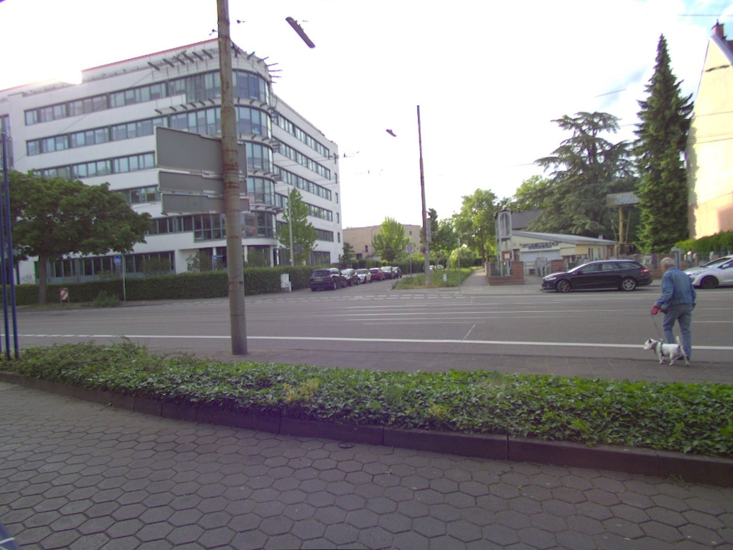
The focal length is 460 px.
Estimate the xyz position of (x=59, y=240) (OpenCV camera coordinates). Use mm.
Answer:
(-21098, -2318, 29836)

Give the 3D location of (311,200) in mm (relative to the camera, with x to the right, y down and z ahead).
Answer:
(-7528, -9794, 61781)

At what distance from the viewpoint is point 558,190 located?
74884 millimetres

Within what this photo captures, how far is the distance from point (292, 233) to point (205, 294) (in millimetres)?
11426

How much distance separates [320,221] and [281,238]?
24442 millimetres

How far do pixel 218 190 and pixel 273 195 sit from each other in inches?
1421

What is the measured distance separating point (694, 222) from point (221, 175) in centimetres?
4157

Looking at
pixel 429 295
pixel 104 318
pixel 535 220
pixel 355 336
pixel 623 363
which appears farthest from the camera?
pixel 535 220

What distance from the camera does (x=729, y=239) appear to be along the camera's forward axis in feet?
95.6

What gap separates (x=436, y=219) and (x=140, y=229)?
23.7 m

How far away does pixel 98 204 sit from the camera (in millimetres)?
29245

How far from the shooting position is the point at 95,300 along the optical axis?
99.5 feet

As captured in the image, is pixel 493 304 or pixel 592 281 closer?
pixel 493 304

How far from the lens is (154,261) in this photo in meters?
39.4

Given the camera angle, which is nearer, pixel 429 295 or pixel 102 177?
pixel 429 295

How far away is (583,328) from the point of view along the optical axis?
11.3m

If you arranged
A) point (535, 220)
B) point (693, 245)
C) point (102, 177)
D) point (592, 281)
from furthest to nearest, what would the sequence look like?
point (535, 220)
point (102, 177)
point (693, 245)
point (592, 281)

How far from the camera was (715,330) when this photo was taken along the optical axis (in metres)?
10.3

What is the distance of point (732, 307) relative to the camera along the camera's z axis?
13928 millimetres

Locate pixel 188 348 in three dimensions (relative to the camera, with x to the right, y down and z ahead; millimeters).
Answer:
(-4525, 1802, 11244)

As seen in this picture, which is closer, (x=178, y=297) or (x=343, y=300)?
(x=343, y=300)

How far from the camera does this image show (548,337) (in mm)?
10477

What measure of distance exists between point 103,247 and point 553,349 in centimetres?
2898
